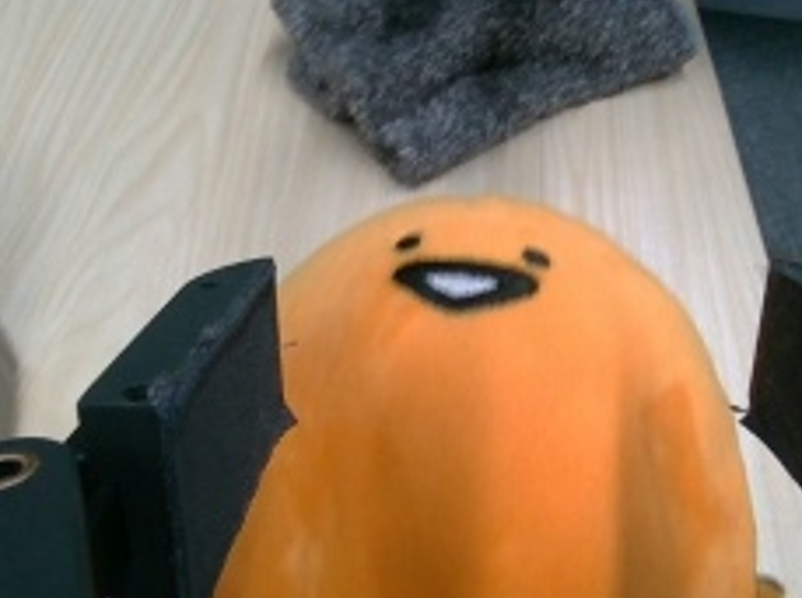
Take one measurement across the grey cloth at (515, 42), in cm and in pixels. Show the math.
Actual span: about 17.3 cm
Edges: (298, 88), (679, 9)
Span in pixels = sqrt((679 - 298)^2 + (88 - 9)^2) = 389 px
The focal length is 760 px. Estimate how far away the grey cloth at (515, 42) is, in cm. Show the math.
Distance from the camera = focal length * actual span / span in pixels = 760 * 17.3 / 389 = 33.8 cm
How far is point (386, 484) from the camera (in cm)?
12.4
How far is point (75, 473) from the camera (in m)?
0.064
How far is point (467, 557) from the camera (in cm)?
11.7
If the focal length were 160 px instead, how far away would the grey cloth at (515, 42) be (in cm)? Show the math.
Distance from the camera = focal length * actual span / span in pixels = 160 * 17.3 / 389 = 7.1 cm
